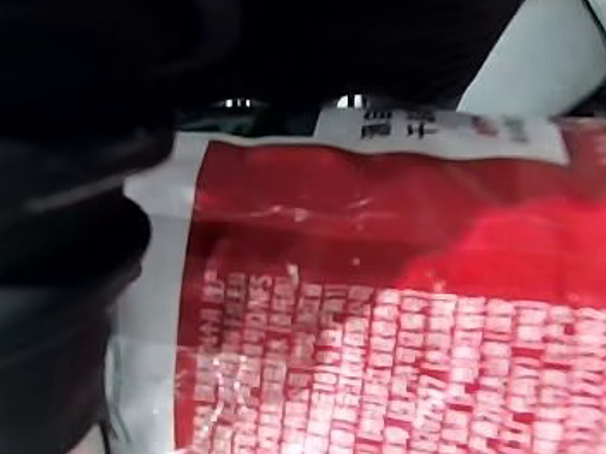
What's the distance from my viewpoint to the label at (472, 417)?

7.0 centimeters.

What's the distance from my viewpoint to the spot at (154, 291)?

7.3 centimeters.

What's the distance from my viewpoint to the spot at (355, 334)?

7.2 centimeters.

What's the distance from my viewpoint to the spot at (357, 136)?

8.0 centimeters.

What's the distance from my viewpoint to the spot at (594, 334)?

6.9 centimeters.

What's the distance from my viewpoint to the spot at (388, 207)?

7.5 centimeters.

